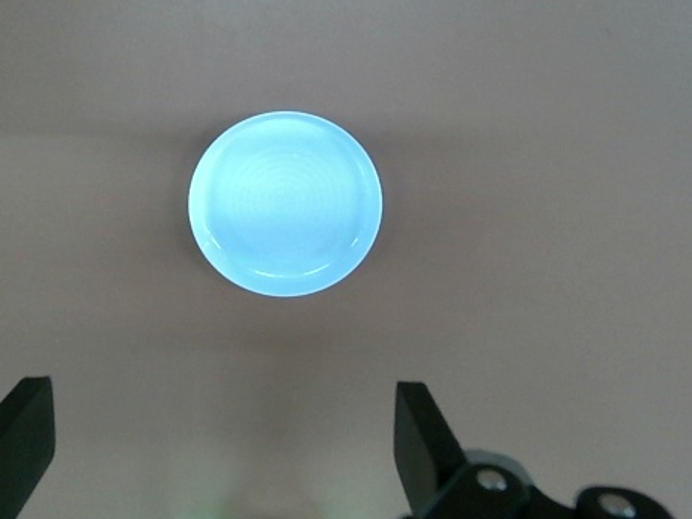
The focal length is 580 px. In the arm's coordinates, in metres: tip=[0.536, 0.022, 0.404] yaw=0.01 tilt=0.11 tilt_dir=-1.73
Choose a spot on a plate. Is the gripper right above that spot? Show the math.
Plate: at (286, 188)
Going straight down, the gripper lands at: (260, 151)
Error right in the picture ~ 0.024 m
Error up in the picture ~ -0.037 m
Picture right, in the arm's axes = (cos(yaw), sin(yaw)) = (cos(0.01), sin(0.01)) = (1.000, 0.010)
Picture up, in the arm's axes = (-sin(yaw), cos(yaw)) = (-0.010, 1.000)
Move = error right * picture right + error up * picture up = 0.024 * (1.000, 0.010) + (-0.037) * (-0.010, 1.000) = (0.024, -0.037) m
Target = tip + move = (0.536, 0.022) + (0.024, -0.037) = (0.560, -0.015) m
Length of the move = sqrt(0.024**2 + (-0.037)**2) = 0.044 m
Lined up (within 0.02 m)? 0.044 >= 0.02, so no
